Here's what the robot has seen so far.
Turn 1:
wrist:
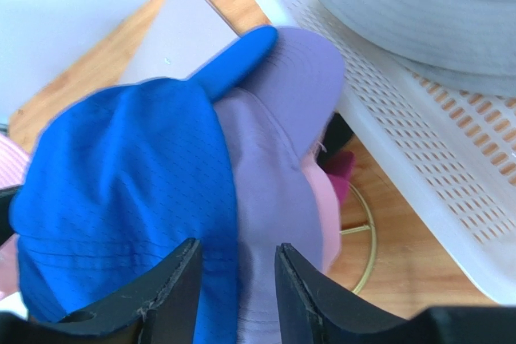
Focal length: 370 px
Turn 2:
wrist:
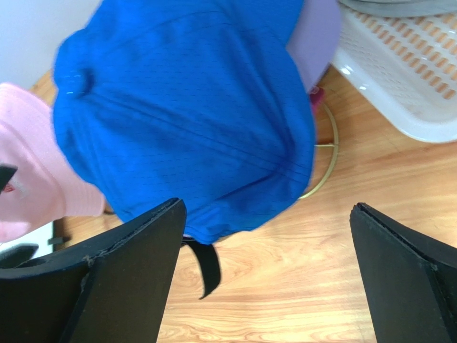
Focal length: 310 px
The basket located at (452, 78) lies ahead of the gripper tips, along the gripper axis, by 0.172 metres.
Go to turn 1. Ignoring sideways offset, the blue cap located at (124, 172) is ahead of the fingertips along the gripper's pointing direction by 0.029 metres.
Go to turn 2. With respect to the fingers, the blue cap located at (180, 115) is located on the left.
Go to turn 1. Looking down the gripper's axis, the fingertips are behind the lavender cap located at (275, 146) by 0.054 metres.
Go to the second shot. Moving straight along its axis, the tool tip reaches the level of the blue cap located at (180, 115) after 0.073 metres.
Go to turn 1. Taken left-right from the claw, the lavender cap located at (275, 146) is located 0.019 metres to the right.
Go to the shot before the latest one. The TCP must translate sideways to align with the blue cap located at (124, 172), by 0.047 metres to the left.
